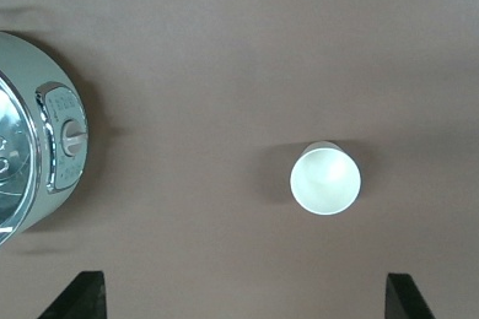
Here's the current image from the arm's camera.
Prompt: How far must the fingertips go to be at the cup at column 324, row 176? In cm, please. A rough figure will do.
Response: 36 cm.

